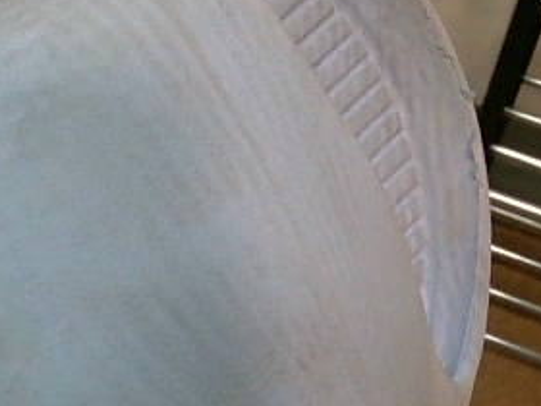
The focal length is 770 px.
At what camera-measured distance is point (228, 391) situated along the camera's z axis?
0.201 ft

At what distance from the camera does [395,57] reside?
11.7 cm

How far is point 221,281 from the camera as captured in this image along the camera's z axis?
0.209 feet

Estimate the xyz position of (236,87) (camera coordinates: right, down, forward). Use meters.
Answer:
(-0.003, -0.010, 0.072)

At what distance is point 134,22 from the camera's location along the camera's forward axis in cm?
7.1

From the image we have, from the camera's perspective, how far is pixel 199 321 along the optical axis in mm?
62

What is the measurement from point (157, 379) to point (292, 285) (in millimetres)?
14

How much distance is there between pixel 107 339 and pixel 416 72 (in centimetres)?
7.5

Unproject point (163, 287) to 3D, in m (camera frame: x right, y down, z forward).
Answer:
(-0.008, 0.007, 0.062)

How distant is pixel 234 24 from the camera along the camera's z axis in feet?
0.247

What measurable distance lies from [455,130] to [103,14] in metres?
0.067

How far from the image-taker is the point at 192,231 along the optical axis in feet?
0.212

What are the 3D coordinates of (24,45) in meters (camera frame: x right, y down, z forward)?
(-0.021, -0.013, 0.071)

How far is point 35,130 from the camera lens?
67 mm

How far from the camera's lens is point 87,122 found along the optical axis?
0.067 metres

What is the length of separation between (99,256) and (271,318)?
0.015 metres

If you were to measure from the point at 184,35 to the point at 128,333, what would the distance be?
2.8cm
